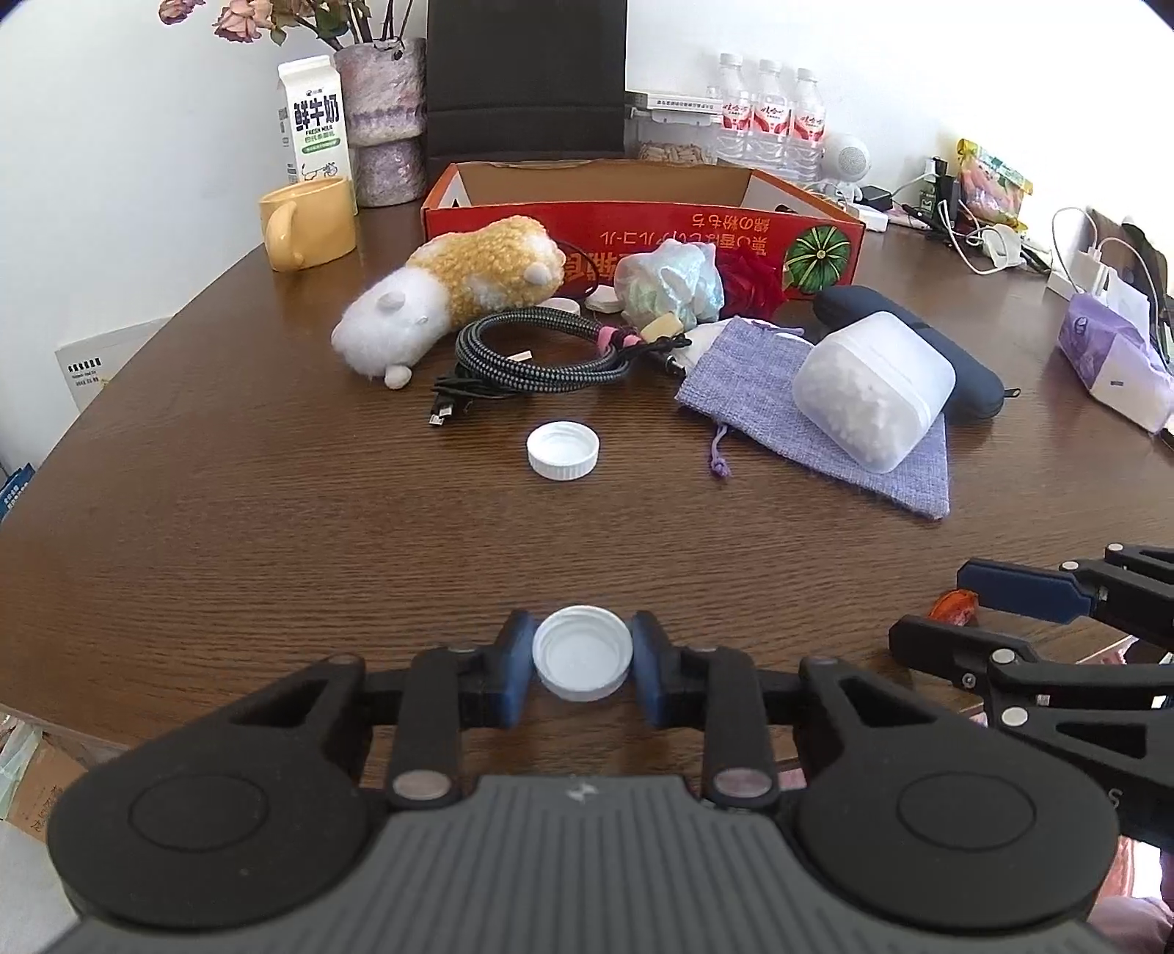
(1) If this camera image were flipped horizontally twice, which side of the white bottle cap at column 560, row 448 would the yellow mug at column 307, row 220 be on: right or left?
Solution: left
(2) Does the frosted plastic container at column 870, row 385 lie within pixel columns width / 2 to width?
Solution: yes
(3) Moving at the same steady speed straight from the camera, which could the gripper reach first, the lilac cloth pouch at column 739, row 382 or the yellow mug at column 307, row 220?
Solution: the lilac cloth pouch
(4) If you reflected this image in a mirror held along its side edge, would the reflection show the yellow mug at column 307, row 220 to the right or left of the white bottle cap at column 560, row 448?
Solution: right
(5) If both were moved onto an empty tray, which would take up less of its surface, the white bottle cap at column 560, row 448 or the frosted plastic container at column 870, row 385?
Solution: the white bottle cap
